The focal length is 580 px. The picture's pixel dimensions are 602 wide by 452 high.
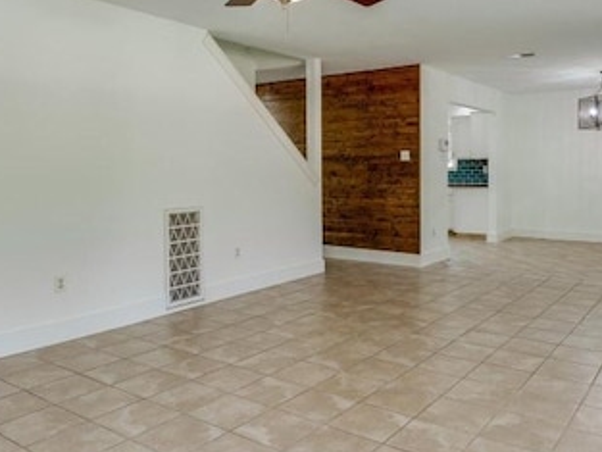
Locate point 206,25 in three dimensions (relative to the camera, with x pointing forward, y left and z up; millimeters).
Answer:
(4871, 806, 1724)

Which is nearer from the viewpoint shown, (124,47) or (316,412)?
(316,412)

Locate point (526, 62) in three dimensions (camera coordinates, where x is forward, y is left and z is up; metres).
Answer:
(6.48, -2.58, 1.89)

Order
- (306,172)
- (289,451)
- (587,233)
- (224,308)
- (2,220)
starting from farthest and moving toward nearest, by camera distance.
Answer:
(587,233) → (306,172) → (224,308) → (2,220) → (289,451)

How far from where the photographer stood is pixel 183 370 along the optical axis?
11.7ft

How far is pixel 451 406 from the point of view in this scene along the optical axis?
2.97 m

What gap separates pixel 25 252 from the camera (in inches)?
154

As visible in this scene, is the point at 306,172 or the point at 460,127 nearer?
the point at 306,172

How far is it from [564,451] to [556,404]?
0.50 m

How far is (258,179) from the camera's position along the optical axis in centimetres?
577

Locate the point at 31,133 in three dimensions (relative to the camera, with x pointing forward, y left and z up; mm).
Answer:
(3879, 1803, 629)

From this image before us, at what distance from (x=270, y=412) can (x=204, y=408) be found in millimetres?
336

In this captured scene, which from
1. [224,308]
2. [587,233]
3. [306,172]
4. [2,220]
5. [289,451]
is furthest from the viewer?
[587,233]

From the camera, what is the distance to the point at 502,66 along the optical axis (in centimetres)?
677

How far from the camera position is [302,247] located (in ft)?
21.1

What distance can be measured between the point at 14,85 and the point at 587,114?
7.30m

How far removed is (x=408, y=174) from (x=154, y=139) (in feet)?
10.9

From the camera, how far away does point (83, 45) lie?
4.12 m

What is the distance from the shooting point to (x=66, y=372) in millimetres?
3540

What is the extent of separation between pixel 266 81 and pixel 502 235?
446 cm

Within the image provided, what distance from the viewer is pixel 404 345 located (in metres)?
4.00

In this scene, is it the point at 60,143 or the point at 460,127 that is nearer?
the point at 60,143

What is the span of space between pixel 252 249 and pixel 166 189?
1.26 metres
